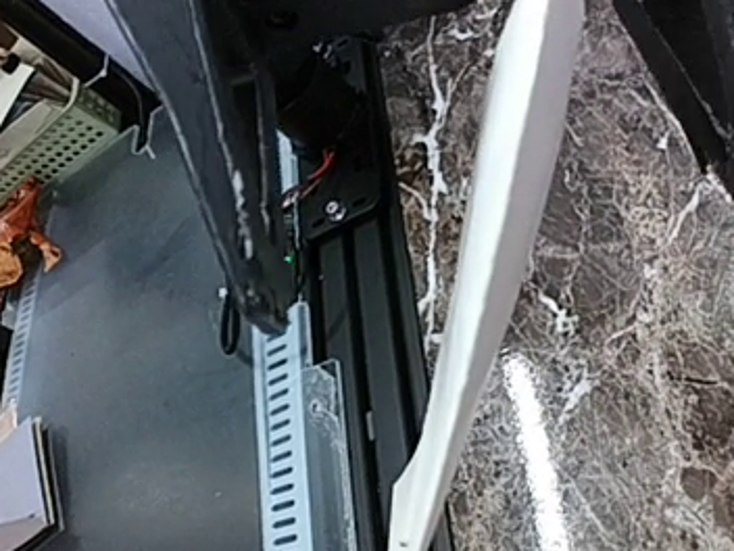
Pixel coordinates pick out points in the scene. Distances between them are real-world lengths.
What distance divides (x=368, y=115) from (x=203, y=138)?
1.431 ft

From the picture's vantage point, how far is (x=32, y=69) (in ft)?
2.304

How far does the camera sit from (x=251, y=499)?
17.31 inches

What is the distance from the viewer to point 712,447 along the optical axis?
29.8 centimetres

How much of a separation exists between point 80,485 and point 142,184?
0.304 metres

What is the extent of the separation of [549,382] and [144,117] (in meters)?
0.563

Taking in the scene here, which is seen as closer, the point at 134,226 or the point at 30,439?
the point at 30,439

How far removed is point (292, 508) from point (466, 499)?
0.115 metres

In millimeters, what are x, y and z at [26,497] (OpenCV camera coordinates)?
(-296, 194, 555)

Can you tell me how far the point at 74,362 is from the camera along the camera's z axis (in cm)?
63.4

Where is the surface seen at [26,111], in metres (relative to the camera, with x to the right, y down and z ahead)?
(-0.373, -0.175, 0.706)

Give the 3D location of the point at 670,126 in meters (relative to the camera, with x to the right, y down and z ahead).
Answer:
(0.175, -0.085, 0.382)

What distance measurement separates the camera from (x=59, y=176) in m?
0.804

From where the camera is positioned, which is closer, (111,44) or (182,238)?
(182,238)

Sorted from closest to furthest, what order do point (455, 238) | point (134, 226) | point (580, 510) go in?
1. point (580, 510)
2. point (455, 238)
3. point (134, 226)

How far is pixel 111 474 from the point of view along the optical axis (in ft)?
1.751

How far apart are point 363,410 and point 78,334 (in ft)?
1.175

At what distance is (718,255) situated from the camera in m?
0.335

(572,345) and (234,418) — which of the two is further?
(234,418)

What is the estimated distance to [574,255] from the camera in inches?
15.17

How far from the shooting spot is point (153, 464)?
509 mm

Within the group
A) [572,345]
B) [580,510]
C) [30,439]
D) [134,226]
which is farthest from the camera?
[134,226]

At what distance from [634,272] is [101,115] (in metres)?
0.615
